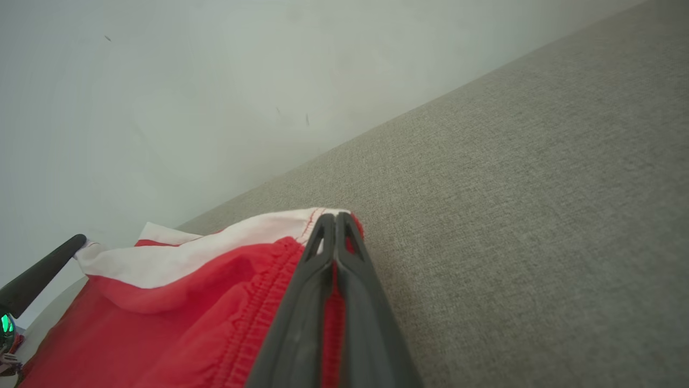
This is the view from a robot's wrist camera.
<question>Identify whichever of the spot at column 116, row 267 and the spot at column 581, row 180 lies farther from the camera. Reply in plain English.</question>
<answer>Looks like the spot at column 116, row 267.</answer>
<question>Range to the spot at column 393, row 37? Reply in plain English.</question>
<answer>Its depth is about 0.347 metres.</answer>
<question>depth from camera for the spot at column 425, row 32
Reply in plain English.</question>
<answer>Somewhere near 0.343 metres.</answer>
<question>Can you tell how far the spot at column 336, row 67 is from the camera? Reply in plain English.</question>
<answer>Estimated at 0.371 metres.</answer>
